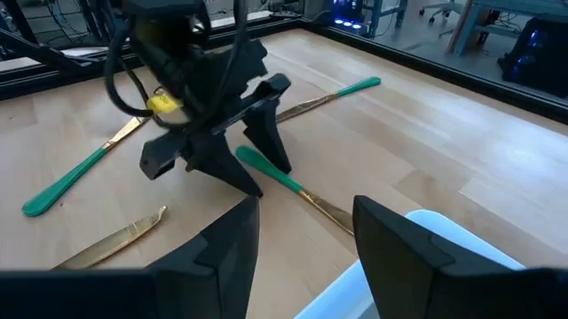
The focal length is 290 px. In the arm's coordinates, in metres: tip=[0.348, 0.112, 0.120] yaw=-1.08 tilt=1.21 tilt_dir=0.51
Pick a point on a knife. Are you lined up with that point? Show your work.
Knife: pixel (371, 81)
Going straight down, the gripper lands at: (309, 296)
Error right in the picture ≈ 0.131 m
Error up in the picture ≈ 0.388 m
Picture right, in the arm's axes = (cos(yaw), sin(yaw)) = (cos(-1.08), sin(-1.08)) = (0.471, -0.882)
Picture up, in the arm's axes = (-sin(yaw), cos(yaw)) = (0.882, 0.471)
Move = error right × picture right + error up × picture up = 0.131 × (0.471, -0.882) + 0.388 × (0.882, 0.471) = (0.404, 0.067) m
New position = tip + move = (0.348, 0.112) + (0.404, 0.067) = (0.752, 0.179) m
Length of the move = √(0.404² + 0.067²) = 0.410 m
Lined up (within 0.02 m)? 0.410 ≥ 0.02, so no
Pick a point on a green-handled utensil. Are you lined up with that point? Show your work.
Green-handled utensil: pixel (247, 154)
Going straight down, the gripper lands at: (309, 296)
Error right in the picture ≈ -0.061 m
Error up in the picture ≈ 0.193 m
Picture right, in the arm's axes = (cos(yaw), sin(yaw)) = (cos(-1.08), sin(-1.08)) = (0.471, -0.882)
Picture up, in the arm's axes = (-sin(yaw), cos(yaw)) = (0.882, 0.471)
Move = error right × picture right + error up × picture up = -0.061 × (0.471, -0.882) + 0.193 × (0.882, 0.471) = (0.141, 0.145) m
New position = tip + move = (0.348, 0.112) + (0.141, 0.145) = (0.489, 0.257) m
Length of the move = √(0.141² + 0.145²) = 0.202 m
Lined up (within 0.02 m)? 0.202 ≥ 0.02, so no
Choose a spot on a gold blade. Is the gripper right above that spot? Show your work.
Gold blade: pixel (117, 240)
Going straight down, the gripper lands at: (309, 296)
Error right in the picture ≈ -0.164 m
Error up in the picture ≈ 0.073 m
Picture right, in the arm's axes = (cos(yaw), sin(yaw)) = (cos(-1.08), sin(-1.08)) = (0.471, -0.882)
Picture up, in the arm's axes = (-sin(yaw), cos(yaw)) = (0.882, 0.471)
Move = error right × picture right + error up × picture up = -0.164 × (0.471, -0.882) + 0.073 × (0.882, 0.471) = (-0.013, 0.179) m
New position = tip + move = (0.348, 0.112) + (-0.013, 0.179) = (0.335, 0.291) m
Length of the move = √((-0.013)² + 0.179²) = 0.179 m
Lined up (within 0.02 m)? 0.179 ≥ 0.02, so no
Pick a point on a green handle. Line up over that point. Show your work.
Green handle: pixel (40, 203)
Going straight down, the gripper lands at: (309, 296)
Error right in the picture ≈ -0.259 m
Error up in the picture ≈ 0.114 m
Picture right, in the arm's axes = (cos(yaw), sin(yaw)) = (cos(-1.08), sin(-1.08)) = (0.471, -0.882)
Picture up, in the arm's axes = (-sin(yaw), cos(yaw)) = (0.882, 0.471)
Move = error right × picture right + error up × picture up = -0.259 × (0.471, -0.882) + 0.114 × (0.882, 0.471) = (-0.021, 0.282) m
New position = tip + move = (0.348, 0.112) + (-0.021, 0.282) = (0.327, 0.394) m
Length of the move = √((-0.021)² + 0.282²) = 0.283 m
Already lined up (within 0.02 m)? 0.283 ≥ 0.02, so no
